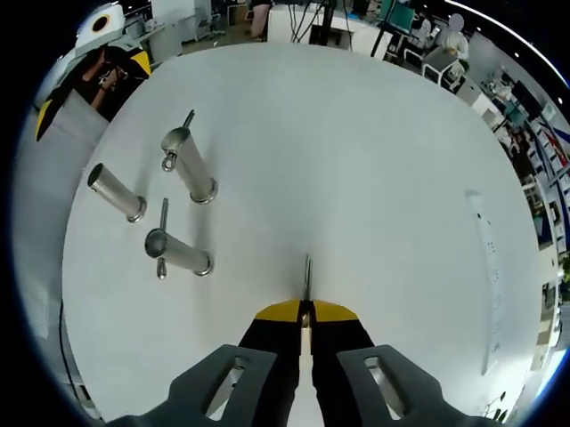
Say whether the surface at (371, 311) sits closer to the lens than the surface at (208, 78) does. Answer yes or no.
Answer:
yes
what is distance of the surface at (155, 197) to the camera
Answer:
13.8 cm
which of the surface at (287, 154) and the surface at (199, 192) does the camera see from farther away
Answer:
the surface at (287, 154)
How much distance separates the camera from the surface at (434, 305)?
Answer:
12.9 cm
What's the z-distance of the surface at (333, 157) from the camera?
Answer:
17.4 cm
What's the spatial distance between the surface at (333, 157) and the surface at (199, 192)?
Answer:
12.4 cm
